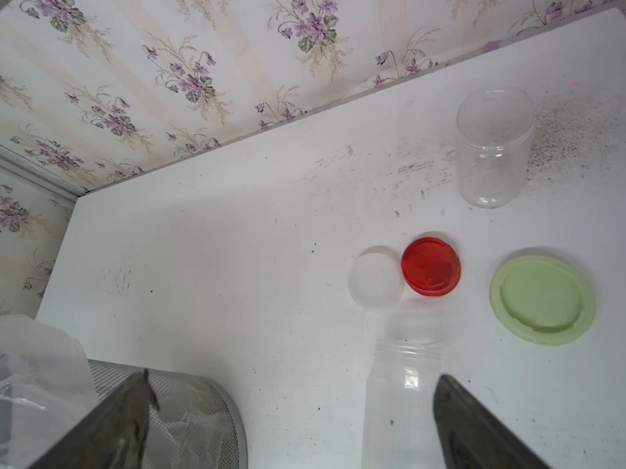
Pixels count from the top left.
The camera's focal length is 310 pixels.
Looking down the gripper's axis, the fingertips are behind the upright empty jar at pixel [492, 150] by 210 mm.
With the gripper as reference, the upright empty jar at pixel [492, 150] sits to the right.
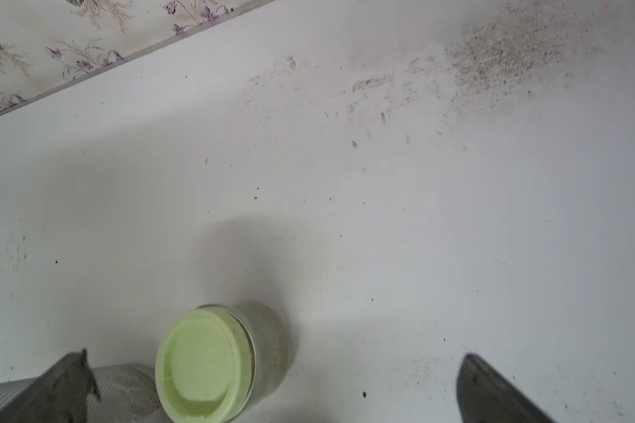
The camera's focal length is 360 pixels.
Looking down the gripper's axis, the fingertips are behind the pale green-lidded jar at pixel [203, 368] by 125 mm.
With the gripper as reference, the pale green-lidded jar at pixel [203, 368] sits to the left.
